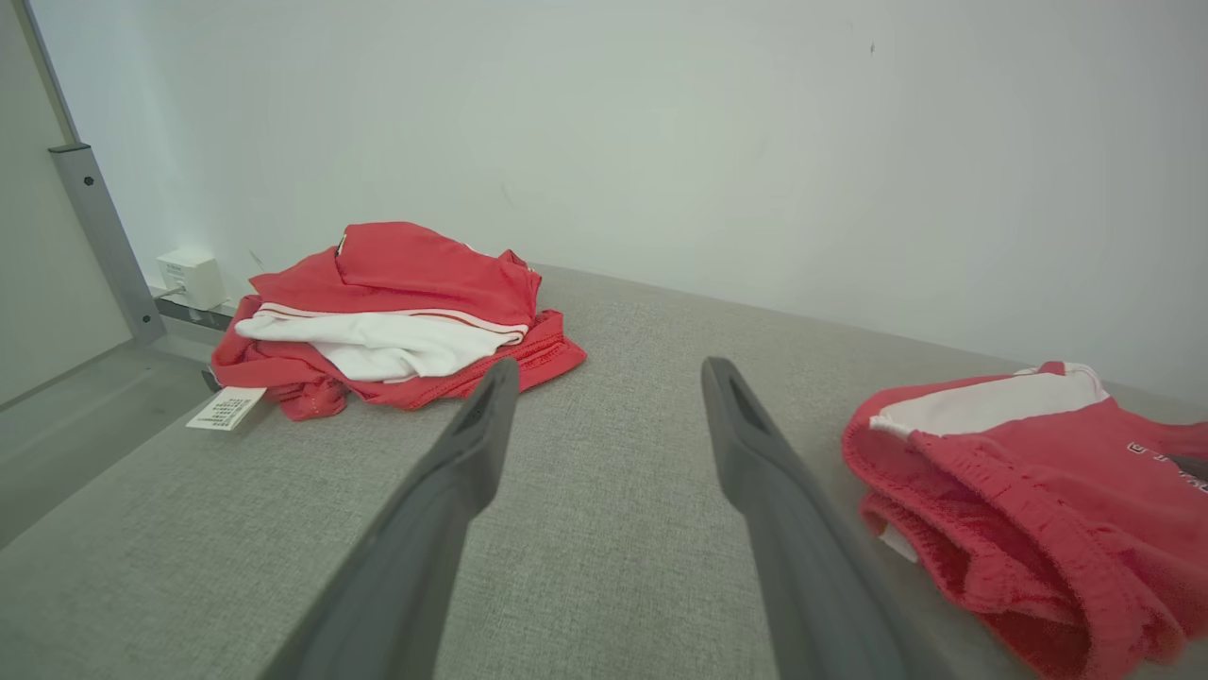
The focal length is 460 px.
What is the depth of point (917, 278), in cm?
55.9
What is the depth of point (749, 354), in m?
0.350
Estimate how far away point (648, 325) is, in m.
0.376
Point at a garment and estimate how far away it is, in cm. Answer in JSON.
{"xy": [1046, 511], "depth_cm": 16.5}
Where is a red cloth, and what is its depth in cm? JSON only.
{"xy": [400, 267], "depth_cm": 32.0}
